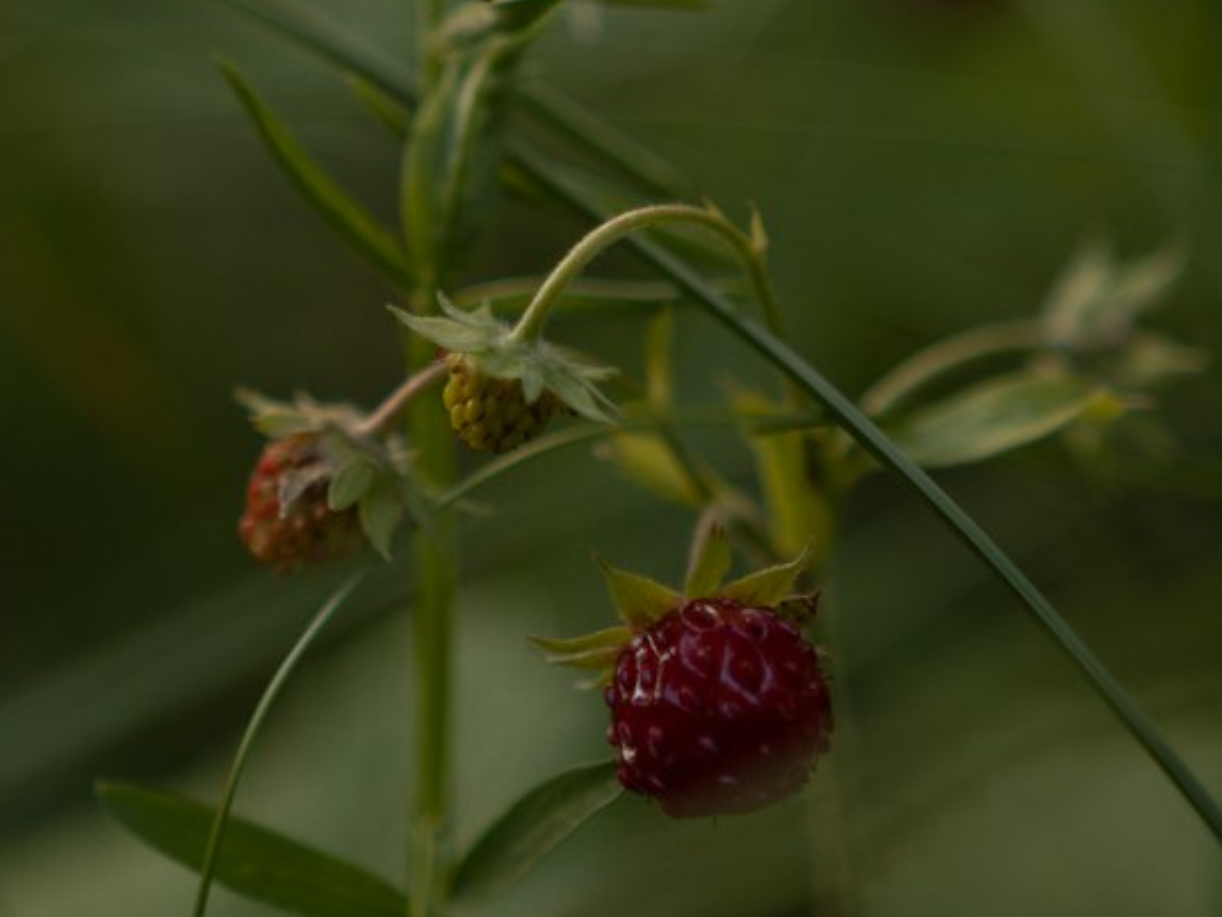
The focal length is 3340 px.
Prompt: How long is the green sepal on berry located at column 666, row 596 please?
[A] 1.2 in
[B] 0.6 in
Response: B

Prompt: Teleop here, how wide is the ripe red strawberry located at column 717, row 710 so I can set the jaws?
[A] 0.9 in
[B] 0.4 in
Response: B

